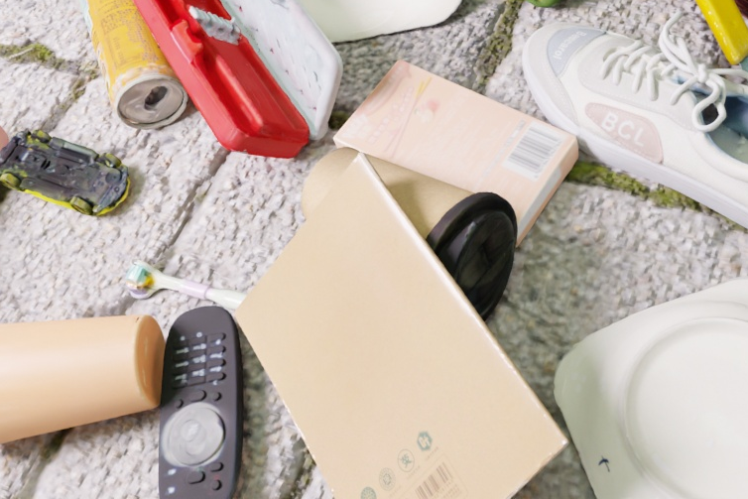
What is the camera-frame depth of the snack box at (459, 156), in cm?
64.5
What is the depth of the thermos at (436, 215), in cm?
58.1
